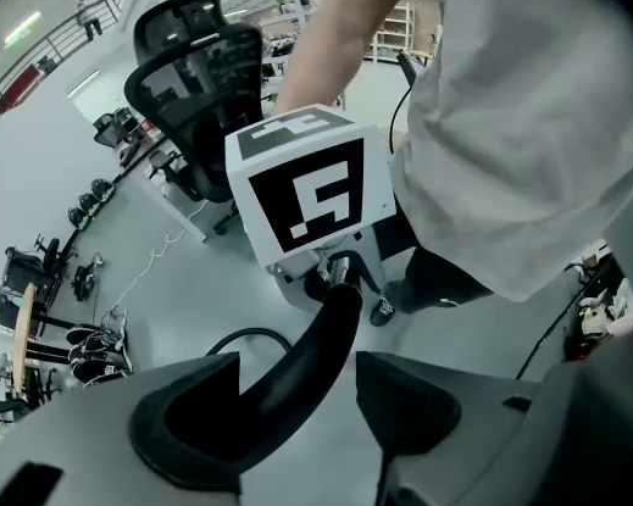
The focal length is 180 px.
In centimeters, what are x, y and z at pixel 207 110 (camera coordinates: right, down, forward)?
(-37.8, -53.0, 51.2)

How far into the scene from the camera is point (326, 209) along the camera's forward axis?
96 mm

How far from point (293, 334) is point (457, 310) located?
0.974m

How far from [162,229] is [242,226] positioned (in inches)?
36.21

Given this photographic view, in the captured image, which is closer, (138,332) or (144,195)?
(138,332)

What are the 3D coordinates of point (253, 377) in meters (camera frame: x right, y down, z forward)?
(-0.337, 0.683, 0.844)

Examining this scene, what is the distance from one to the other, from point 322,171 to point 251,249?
1213 millimetres

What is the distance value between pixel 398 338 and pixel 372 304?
0.760 ft

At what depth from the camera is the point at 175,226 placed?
1.420 metres

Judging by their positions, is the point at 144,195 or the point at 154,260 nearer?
the point at 154,260

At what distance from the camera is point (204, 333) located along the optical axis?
3.176 feet

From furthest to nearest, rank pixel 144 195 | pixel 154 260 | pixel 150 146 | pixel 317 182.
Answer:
pixel 144 195 > pixel 154 260 > pixel 150 146 > pixel 317 182

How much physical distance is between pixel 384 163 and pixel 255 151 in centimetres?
6.3

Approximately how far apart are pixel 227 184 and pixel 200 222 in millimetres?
861

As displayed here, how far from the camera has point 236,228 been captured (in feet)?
4.291

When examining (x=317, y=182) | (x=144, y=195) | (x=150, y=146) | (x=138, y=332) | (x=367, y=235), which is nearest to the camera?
(x=317, y=182)

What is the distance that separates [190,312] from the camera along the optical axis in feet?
3.395

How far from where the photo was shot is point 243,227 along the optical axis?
51.35 inches

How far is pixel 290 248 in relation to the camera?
107 millimetres

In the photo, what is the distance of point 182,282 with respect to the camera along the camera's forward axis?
3.756 feet

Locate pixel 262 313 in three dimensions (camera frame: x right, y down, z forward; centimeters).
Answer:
(-30.9, 35.5, 100.3)

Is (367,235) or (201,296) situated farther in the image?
(201,296)

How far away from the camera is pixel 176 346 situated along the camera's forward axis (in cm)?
93.1
